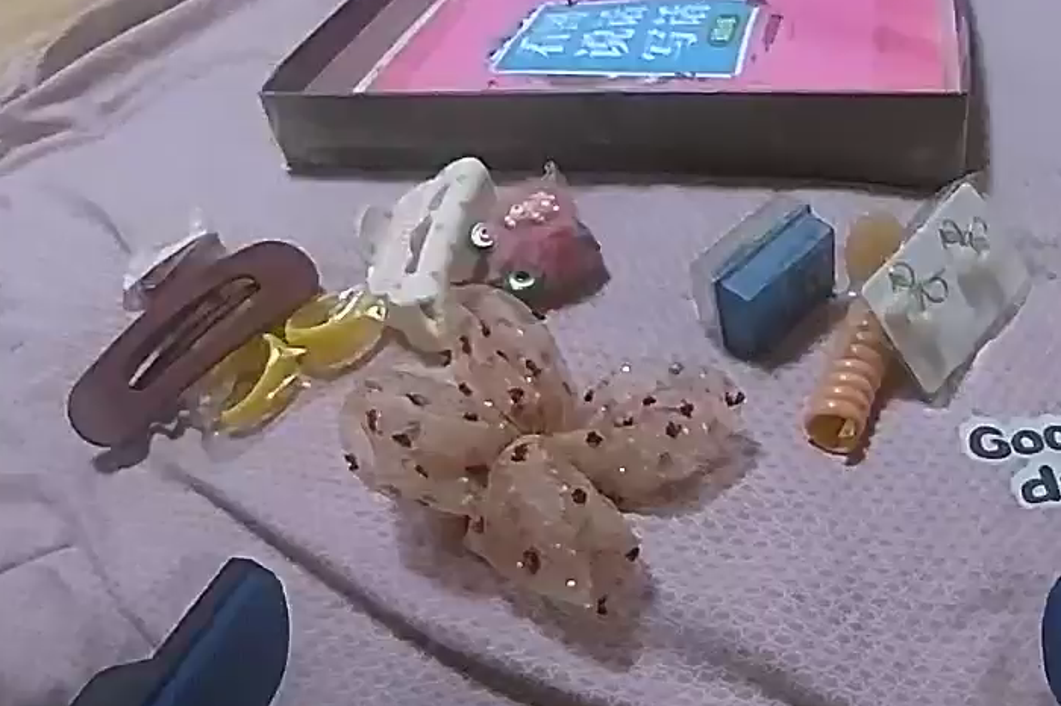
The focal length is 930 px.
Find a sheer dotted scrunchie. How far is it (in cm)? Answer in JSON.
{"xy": [540, 458], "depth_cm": 23.7}
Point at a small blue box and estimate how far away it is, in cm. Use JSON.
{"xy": [767, 276], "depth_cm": 28.2}
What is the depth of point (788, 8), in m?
0.46
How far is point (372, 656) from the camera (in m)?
0.23
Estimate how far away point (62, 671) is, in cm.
23.5
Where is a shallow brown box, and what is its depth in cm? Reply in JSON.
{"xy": [631, 155], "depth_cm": 36.1}
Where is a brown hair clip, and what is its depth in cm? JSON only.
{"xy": [191, 340], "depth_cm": 29.9}
